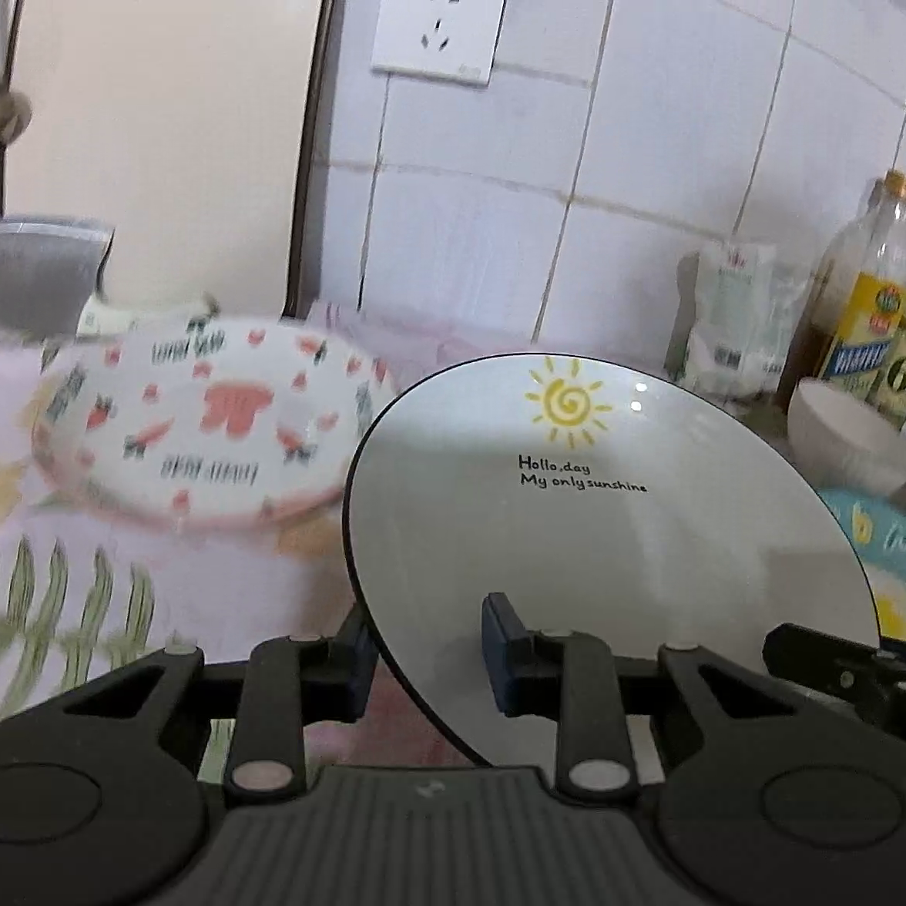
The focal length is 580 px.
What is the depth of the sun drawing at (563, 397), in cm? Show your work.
Real size ≈ 3.3 cm
Edges: (540, 372), (592, 429)
Size in pixels = √((592 − 540)² + (429 − 372)²) = 77 px
Depth = focal length × real size / size in pixels = 580 × 3.3 / 77 = 24.9 cm
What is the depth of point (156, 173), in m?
0.35
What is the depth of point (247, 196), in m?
0.36
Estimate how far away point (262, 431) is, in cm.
31.5
